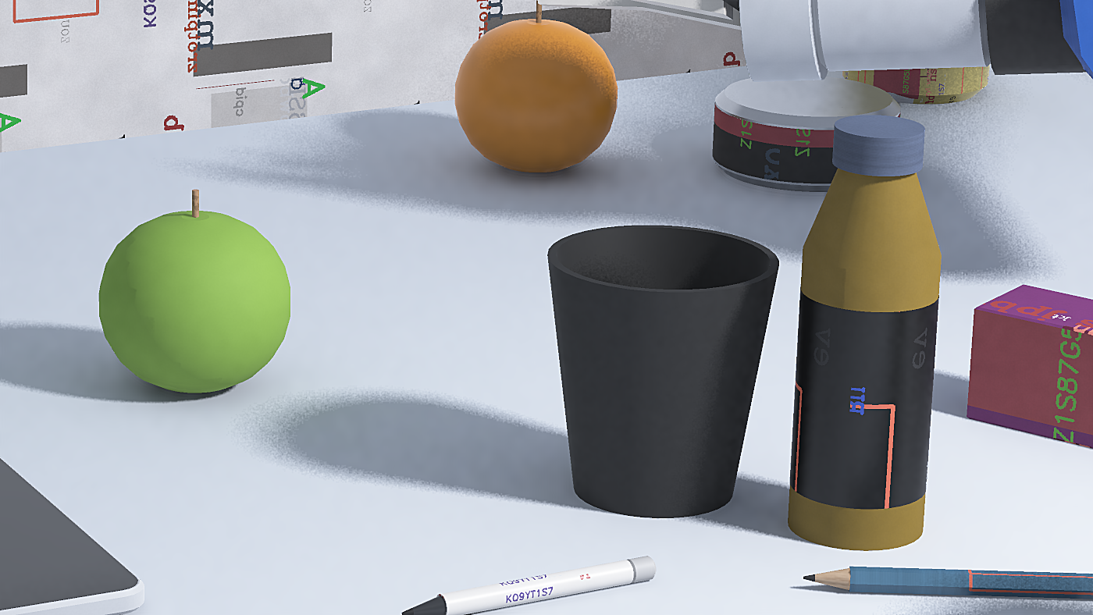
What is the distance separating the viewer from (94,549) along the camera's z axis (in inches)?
47.89

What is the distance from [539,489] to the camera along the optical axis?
51.45 inches

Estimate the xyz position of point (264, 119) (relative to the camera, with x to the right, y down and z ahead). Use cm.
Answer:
(-15.5, -10.3, 205.2)

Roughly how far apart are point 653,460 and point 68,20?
30.87 inches

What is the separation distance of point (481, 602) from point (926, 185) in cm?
56.5

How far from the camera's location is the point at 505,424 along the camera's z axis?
137.1 cm

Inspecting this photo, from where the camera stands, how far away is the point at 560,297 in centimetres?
127.3

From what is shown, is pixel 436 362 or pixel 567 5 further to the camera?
pixel 567 5

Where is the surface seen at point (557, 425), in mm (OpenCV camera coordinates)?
(4, 43, 1372)

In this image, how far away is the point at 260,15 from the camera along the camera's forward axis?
2.033 metres

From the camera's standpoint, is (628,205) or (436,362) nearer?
(436,362)

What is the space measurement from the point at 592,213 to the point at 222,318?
0.317m

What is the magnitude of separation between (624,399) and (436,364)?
0.182 metres

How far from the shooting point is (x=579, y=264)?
1308mm

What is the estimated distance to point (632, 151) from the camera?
1.743 m

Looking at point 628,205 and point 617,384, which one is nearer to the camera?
point 617,384

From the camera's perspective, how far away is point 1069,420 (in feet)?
4.490

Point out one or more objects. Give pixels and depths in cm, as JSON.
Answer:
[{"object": "pen", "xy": [538, 588], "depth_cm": 120.4}, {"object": "cup", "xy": [658, 362], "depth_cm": 125.8}]
